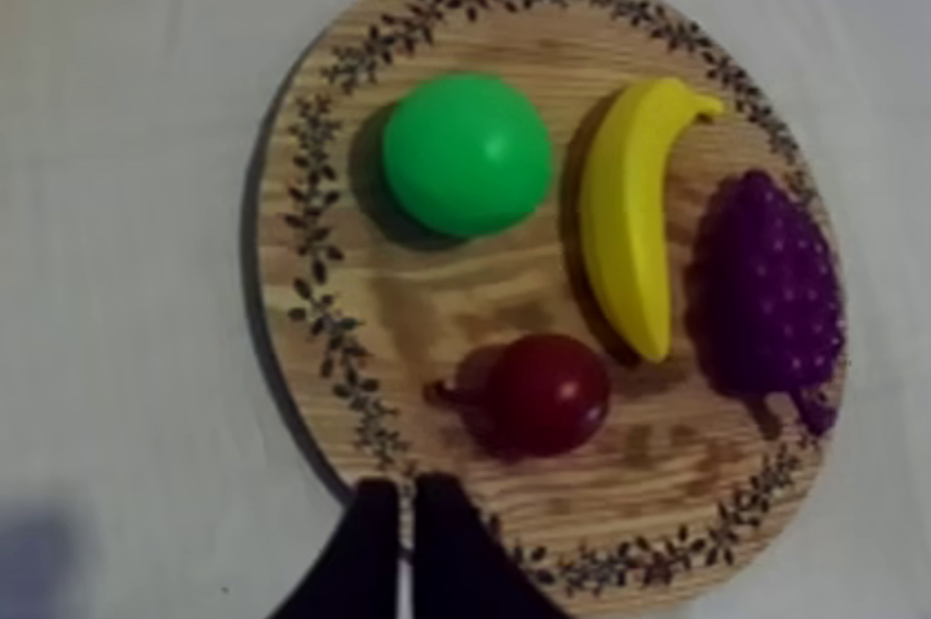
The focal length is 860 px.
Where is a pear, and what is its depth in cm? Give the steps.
Position in the image: (467, 153)
Edges: (381, 154), (551, 154)
Size in the image = 551 − 381 = 170 px
True size ≈ 7.0 cm
Depth = focal length × true size / size in the image = 860 × 7.0 / 170 = 35.4 cm
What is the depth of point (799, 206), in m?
0.414
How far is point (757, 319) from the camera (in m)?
0.392
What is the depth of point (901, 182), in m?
0.502
